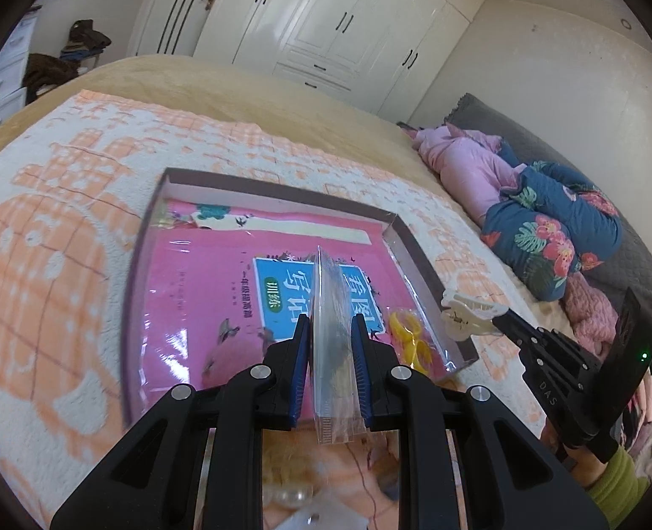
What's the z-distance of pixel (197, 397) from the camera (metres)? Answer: 0.063 m.
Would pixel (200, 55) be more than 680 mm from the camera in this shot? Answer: Yes.
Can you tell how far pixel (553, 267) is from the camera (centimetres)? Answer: 49.2 cm.
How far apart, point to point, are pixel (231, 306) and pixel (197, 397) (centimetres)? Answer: 13.5 cm.
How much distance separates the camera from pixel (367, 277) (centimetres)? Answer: 28.9 cm.
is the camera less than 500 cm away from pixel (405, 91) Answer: Yes.
